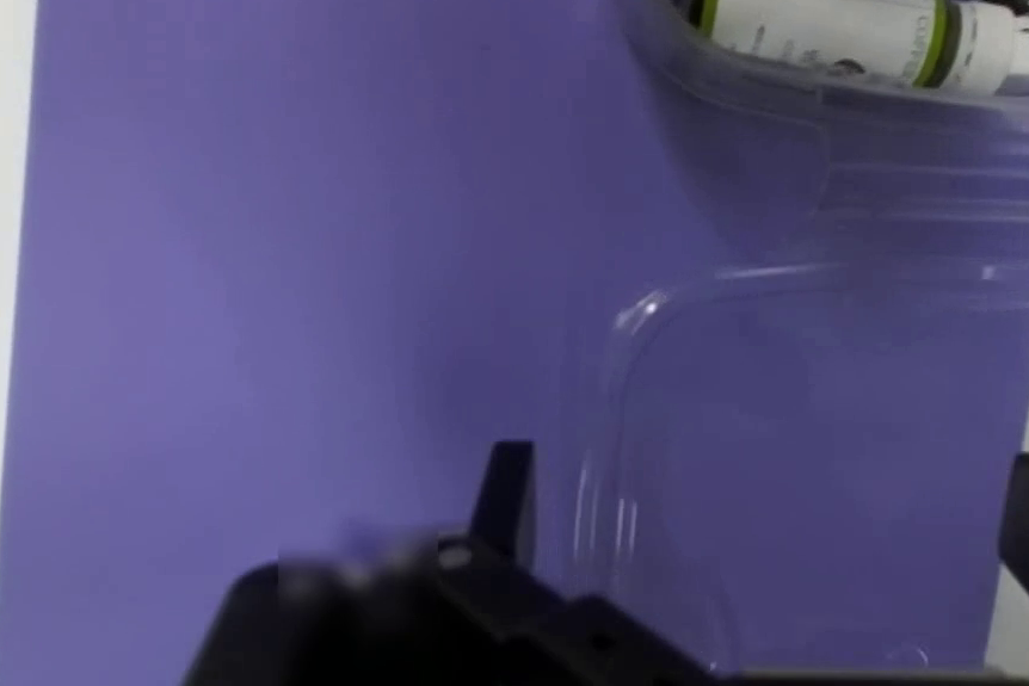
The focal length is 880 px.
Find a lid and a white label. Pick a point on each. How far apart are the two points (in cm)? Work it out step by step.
Lid: at (793, 489), depth ~ 24.0 cm
White label: at (820, 20), depth ~ 19.5 cm
Gap in the image plane ~ 11.0 cm
Depth gap = 24.0 - 19.5 = 4.5 cm
Straight-line distance = sqrt(gap in the image plane**2 + depth gap**2) = sqrt(11.0**2 + 4.5**2) = 11.9 cm
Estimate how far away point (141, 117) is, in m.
0.19
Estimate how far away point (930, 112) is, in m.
0.24
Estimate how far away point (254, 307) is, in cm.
19.8
